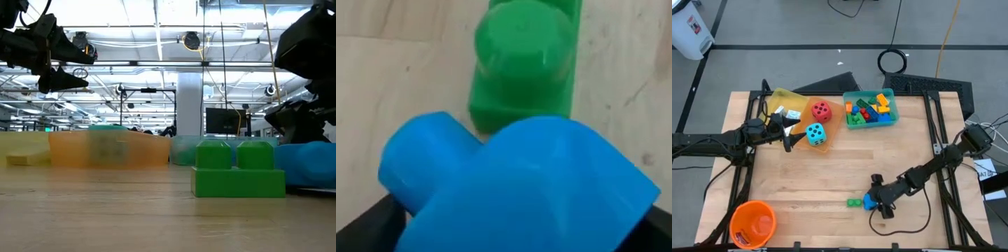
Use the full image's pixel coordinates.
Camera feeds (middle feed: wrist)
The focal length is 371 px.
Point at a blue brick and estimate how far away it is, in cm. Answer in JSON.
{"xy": [511, 228], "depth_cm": 6.6}
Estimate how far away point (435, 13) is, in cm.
13.9
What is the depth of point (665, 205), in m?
0.10
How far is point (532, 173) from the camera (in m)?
0.07
